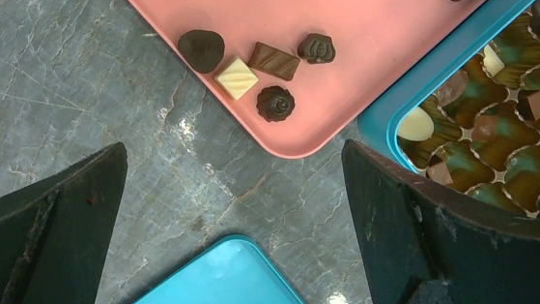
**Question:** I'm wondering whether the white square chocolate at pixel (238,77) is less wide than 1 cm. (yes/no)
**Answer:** No

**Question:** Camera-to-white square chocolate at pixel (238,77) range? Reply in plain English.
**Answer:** 28.4 cm.

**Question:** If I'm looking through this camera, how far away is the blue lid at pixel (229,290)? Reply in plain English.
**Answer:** Maybe 32.3 cm.

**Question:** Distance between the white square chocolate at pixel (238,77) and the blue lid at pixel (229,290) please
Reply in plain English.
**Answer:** About 18.4 cm, straight-line.

